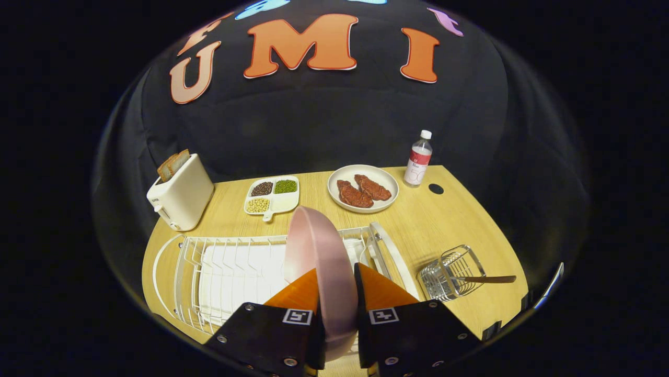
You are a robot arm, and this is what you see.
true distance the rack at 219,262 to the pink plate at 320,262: 32 centimetres
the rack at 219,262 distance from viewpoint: 27 centimetres
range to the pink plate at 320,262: 10 centimetres
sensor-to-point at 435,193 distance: 48 centimetres
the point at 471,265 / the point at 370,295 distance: 35 centimetres
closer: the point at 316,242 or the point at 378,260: The point at 316,242
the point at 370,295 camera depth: 9 centimetres
